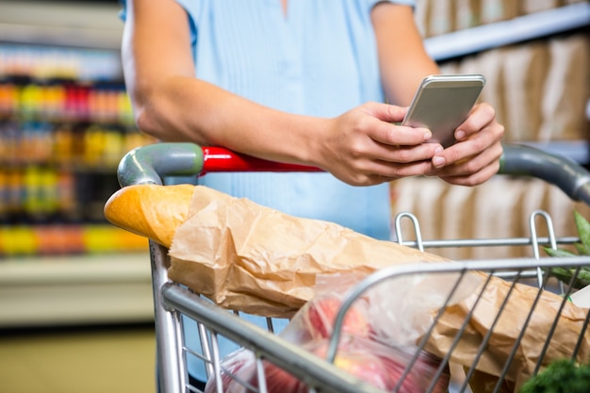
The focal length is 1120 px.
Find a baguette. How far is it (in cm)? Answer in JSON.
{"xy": [151, 210], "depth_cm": 129.7}
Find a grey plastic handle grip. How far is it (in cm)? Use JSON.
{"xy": [159, 163], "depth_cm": 148.5}
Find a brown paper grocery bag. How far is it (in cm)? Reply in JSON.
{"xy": [269, 253], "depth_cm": 127.6}
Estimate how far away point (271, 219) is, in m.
1.316
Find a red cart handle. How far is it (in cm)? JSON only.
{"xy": [243, 162], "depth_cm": 159.2}
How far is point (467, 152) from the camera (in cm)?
148.1
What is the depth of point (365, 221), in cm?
190.3
